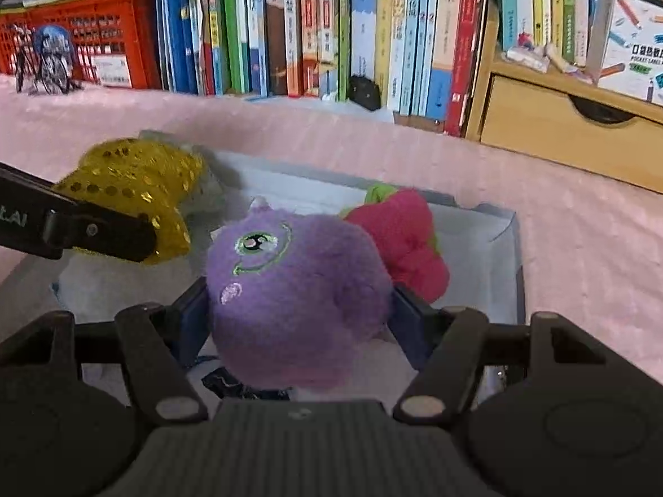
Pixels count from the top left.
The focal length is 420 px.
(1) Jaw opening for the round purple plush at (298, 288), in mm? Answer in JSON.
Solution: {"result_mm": 53}
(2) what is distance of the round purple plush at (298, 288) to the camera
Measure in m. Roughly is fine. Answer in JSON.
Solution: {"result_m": 0.12}
